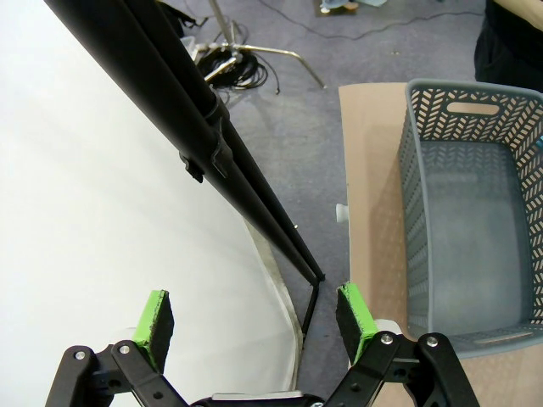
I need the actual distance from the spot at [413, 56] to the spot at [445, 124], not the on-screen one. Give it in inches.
59.2 in
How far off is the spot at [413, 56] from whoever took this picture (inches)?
60.0 in
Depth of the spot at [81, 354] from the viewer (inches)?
3.2 in
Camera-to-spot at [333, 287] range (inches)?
47.9 in
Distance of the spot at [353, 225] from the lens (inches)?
15.6 in
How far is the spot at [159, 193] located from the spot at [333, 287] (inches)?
33.3 in
